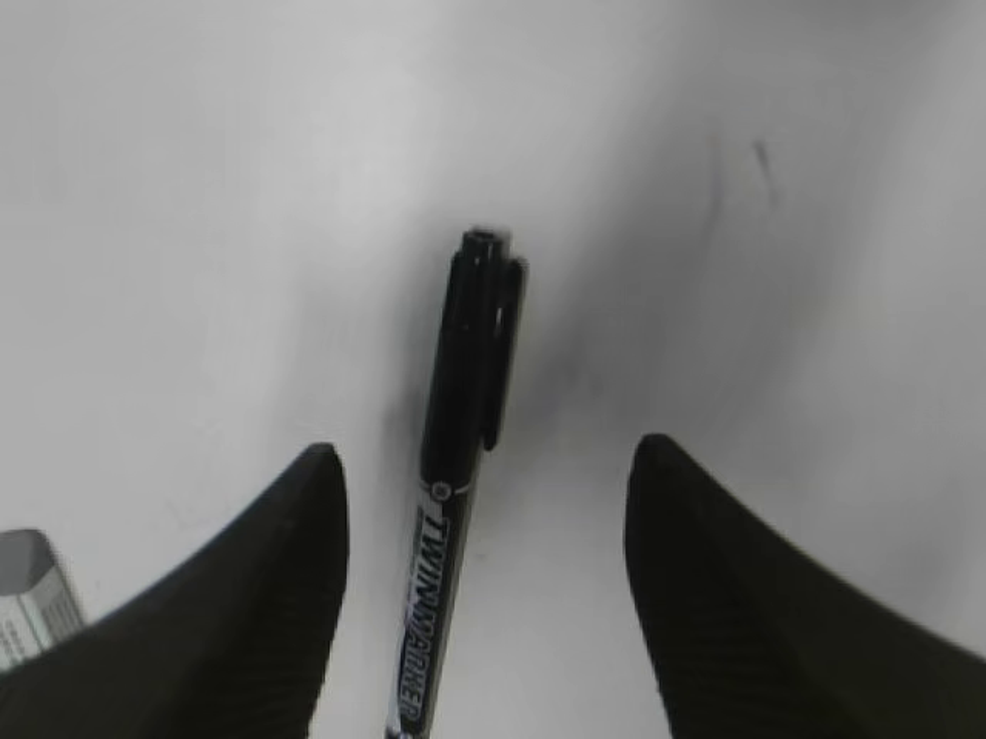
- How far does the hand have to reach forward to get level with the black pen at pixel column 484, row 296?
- Approx. 2.6 centimetres.
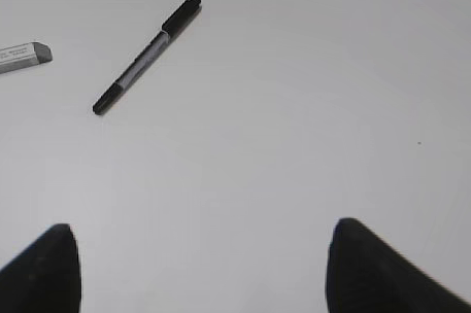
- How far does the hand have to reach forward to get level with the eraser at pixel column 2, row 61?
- Approx. 28.7 centimetres.
